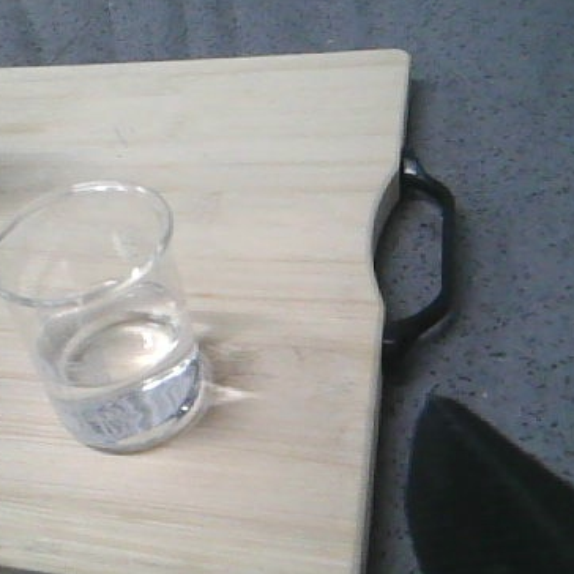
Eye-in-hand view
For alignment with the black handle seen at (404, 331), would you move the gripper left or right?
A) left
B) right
B)

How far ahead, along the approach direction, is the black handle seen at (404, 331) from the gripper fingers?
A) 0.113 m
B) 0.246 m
A)

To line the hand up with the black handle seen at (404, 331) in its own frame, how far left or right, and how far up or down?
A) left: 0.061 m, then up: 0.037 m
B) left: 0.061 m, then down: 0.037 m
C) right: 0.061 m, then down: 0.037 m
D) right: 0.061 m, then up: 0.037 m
C)

